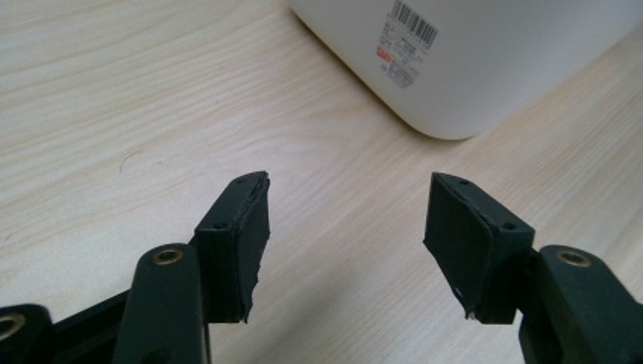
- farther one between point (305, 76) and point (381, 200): point (305, 76)
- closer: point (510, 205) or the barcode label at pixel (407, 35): the barcode label at pixel (407, 35)
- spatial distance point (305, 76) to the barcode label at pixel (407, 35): 7.3 cm
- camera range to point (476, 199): 8.3 cm
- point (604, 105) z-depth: 22.3 cm
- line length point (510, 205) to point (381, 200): 7.0 cm
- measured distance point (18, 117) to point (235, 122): 10.5 cm
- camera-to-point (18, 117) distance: 16.2 cm
